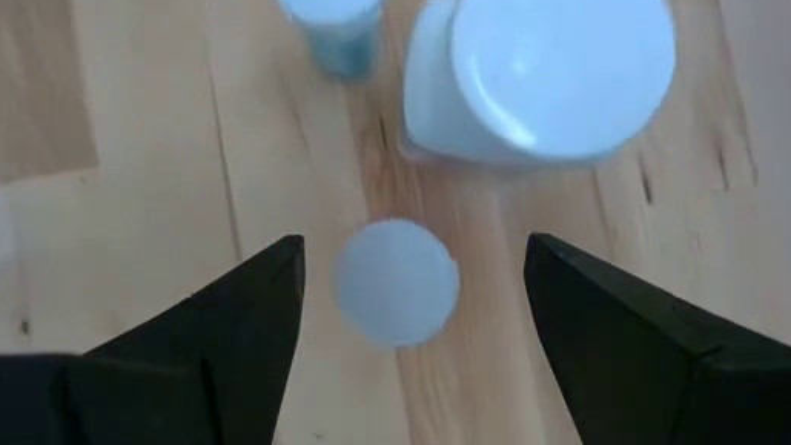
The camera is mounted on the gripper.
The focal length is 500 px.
Say how far the tool tip is from the white bottle seen at (x=541, y=60).
1) 0.048 m
2) 0.024 m
Answer: 1) 0.048 m
what's the side-to-side gap from the fingers to the white cap seen at (x=398, y=283)
(Unit: m)
Answer: Left 0.006 m
